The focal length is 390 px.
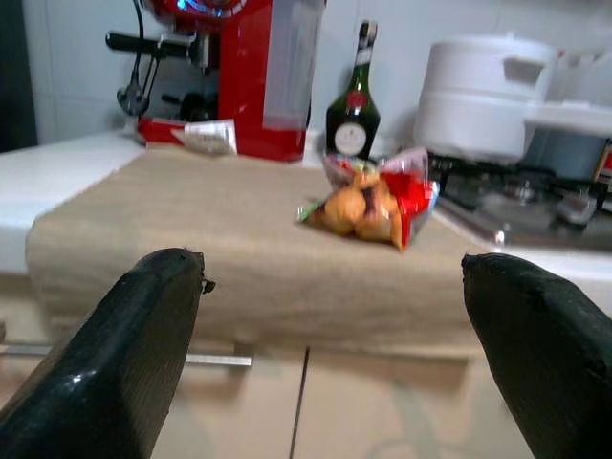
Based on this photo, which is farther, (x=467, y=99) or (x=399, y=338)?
(x=467, y=99)

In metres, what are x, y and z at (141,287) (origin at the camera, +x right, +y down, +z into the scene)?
(-0.030, 0.011, 0.070)

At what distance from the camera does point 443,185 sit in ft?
1.59

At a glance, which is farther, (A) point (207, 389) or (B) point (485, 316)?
(A) point (207, 389)

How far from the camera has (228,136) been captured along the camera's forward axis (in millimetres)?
543

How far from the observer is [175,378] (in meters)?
0.08

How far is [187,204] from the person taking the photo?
0.31m

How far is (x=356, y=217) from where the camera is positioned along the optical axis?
271mm

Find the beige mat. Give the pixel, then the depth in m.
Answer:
[191, 229], 0.262 m

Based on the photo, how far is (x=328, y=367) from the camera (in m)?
0.31

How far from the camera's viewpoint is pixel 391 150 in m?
0.77

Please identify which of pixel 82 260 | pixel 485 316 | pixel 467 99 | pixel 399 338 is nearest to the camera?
pixel 485 316

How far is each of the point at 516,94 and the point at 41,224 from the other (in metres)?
0.59

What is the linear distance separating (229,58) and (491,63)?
1.200ft

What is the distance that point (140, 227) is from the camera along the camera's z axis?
0.840 feet

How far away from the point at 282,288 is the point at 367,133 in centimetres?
48.6

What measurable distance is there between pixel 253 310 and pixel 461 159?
18.50 inches

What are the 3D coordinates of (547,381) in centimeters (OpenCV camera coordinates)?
(4.3, 2.8, 6.8)
